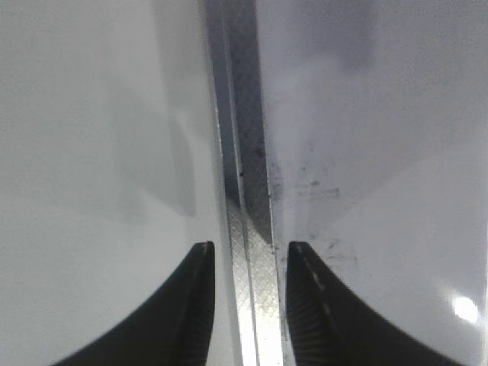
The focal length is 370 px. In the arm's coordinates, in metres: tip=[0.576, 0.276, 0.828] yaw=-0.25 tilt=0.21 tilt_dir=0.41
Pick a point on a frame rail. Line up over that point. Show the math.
Frame rail: at (244, 191)
Going straight down, the gripper lands at: (243, 255)
Offset right in the image ≈ 0.000 m
Offset up in the image ≈ 0.025 m
Image right, in the arm's axes = (cos(yaw), sin(yaw)) = (cos(-0.25), sin(-0.25)) = (0.969, -0.247)
Image up, in the arm's axes = (-sin(yaw), cos(yaw)) = (0.247, 0.969)
Move = offset right × image right + offset up × image up = 0.000 × (0.969, -0.247) + 0.025 × (0.247, 0.969) = (0.006, 0.024) m
Goal = tip + move = (0.576, 0.276) + (0.006, 0.024) = (0.582, 0.300) m
Length of the move = √(0.006² + 0.024²) = 0.025 m
Lined up already (within 0.02 m)? 0.025 ≥ 0.02, so no
